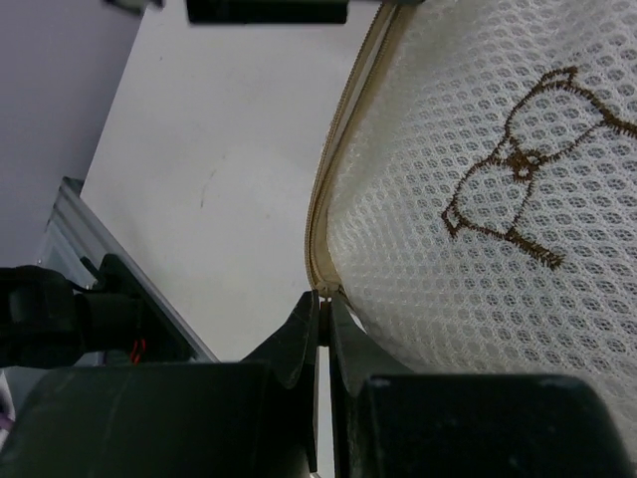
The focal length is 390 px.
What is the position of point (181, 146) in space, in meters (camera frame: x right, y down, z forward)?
(-0.168, -0.114, 0.452)

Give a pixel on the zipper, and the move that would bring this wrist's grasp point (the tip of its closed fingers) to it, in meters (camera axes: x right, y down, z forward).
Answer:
(320,191), offset (-0.001, -0.040, 0.012)

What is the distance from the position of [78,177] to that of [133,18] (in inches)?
9.98

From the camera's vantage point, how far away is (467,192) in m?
0.13

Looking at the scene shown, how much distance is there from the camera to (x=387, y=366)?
0.08 metres

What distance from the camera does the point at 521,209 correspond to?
117 mm

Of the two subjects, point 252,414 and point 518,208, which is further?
point 518,208

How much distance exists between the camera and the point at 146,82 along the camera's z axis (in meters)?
0.51

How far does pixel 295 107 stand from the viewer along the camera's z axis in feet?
1.18

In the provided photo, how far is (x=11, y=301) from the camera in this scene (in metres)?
0.33

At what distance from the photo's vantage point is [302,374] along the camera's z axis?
0.251 ft

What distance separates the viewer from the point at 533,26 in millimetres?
120

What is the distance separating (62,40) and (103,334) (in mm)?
391

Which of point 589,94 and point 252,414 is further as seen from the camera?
point 589,94

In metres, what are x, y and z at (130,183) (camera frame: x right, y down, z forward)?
(-0.254, -0.080, 0.506)

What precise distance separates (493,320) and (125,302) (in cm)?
41.5

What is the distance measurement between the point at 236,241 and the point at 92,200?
315mm
